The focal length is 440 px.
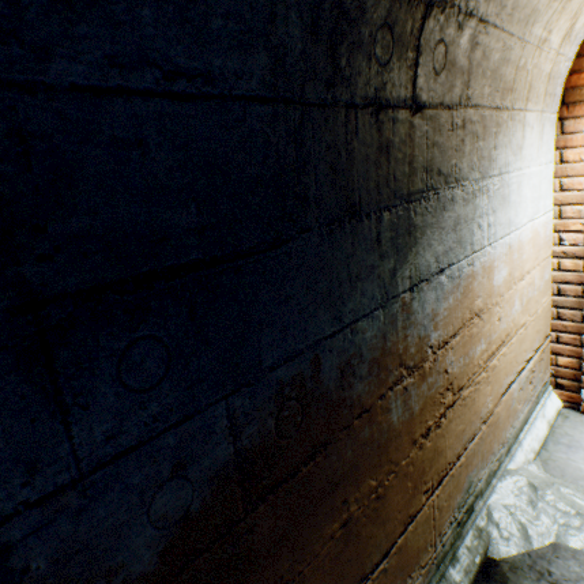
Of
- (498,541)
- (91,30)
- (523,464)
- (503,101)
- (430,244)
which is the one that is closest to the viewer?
(91,30)

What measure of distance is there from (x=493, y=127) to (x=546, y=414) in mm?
2296

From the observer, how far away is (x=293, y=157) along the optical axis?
3.70 ft

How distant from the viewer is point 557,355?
3.40 meters

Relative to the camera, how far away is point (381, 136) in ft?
4.63

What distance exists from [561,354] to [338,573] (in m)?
2.76

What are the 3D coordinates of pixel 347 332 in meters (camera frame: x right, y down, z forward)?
(0.18, 0.13, 1.39)

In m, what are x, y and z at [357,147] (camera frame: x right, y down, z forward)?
(0.20, -0.45, 1.32)

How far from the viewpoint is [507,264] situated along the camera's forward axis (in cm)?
248

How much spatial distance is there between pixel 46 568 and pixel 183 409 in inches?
13.6

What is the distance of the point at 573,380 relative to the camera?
11.1 ft

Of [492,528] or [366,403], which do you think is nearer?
[366,403]

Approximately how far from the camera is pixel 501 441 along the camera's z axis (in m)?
2.69

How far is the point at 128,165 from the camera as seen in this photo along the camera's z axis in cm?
81

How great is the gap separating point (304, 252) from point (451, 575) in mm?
1905

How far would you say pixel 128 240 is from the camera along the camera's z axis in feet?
2.75

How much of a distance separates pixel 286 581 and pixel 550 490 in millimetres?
2042

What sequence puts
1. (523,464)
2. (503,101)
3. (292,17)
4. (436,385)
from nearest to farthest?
(292,17) → (436,385) → (503,101) → (523,464)

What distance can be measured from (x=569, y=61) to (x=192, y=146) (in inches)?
118

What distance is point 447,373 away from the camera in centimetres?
199

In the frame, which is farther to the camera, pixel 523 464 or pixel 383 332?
pixel 523 464

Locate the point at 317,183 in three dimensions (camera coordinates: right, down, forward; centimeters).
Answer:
(7, -31, 121)

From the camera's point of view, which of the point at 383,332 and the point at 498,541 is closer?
the point at 383,332
